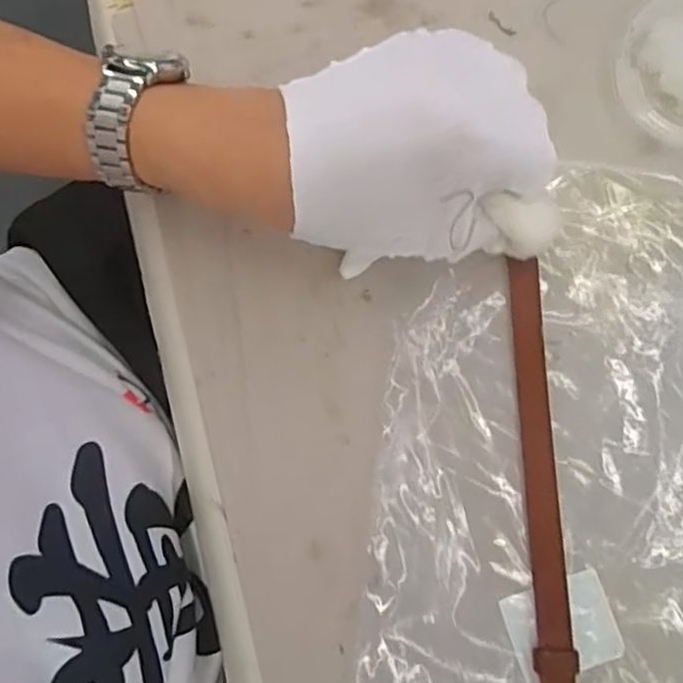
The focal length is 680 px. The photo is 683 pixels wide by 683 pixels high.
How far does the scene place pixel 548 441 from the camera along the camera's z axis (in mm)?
351

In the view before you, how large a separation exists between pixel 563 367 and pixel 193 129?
0.222m

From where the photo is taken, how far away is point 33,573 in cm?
26.8

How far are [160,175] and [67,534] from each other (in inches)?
6.39

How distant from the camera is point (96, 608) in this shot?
0.290m

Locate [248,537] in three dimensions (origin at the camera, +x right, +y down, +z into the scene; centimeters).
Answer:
(-4.5, 9.4, 33.5)

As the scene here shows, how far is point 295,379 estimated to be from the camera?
0.357 m

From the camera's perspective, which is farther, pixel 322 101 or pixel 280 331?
pixel 280 331

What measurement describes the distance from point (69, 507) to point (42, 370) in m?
0.060

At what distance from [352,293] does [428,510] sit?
0.388ft

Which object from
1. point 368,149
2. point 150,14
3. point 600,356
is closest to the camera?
point 368,149

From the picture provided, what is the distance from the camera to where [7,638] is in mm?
254

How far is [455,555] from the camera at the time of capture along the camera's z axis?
1.093 ft

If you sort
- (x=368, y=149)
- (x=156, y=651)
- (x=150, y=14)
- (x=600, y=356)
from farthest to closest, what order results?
1. (x=150, y=14)
2. (x=600, y=356)
3. (x=156, y=651)
4. (x=368, y=149)

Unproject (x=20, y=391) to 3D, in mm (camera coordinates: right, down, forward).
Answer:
(-130, 19, 278)

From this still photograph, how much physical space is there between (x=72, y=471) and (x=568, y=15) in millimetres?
375

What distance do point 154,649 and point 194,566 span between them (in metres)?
0.069

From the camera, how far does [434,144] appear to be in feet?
0.890

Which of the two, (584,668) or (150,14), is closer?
(584,668)

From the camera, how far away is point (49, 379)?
0.294 m

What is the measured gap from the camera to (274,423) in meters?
0.352

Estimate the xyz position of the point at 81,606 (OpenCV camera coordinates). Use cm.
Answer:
(-10.5, 10.7, 28.3)

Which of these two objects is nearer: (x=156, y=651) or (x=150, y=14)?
(x=156, y=651)
